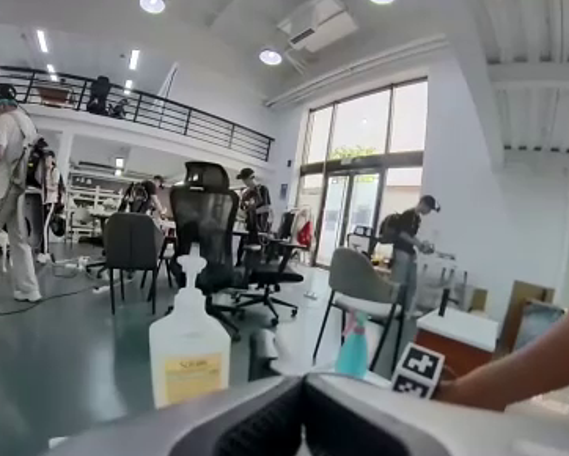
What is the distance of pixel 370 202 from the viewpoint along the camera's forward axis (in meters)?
5.017

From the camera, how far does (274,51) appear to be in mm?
4796

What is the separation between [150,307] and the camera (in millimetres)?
1922

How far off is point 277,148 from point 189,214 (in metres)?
5.792

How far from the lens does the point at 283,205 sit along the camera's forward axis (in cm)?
643.1

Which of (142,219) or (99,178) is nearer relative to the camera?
(142,219)

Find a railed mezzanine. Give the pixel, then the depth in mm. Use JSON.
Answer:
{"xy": [128, 114], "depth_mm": 4973}

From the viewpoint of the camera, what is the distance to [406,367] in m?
0.295

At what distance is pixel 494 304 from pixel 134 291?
4.774 meters

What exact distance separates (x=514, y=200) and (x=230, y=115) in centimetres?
670.1

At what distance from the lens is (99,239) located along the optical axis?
98.16 inches

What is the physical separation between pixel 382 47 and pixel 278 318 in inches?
211.23

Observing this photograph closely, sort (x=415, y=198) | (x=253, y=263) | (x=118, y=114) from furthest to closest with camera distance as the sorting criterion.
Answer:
1. (x=118, y=114)
2. (x=415, y=198)
3. (x=253, y=263)

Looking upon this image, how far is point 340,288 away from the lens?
4.423 ft

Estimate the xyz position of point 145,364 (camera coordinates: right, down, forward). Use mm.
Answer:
(-828, 772, 1144)

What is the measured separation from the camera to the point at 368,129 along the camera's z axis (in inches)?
202.16

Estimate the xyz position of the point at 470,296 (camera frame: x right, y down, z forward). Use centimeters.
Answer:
(287.2, 99.0, 295.5)

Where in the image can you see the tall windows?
(371, 172)

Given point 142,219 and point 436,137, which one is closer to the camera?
point 142,219
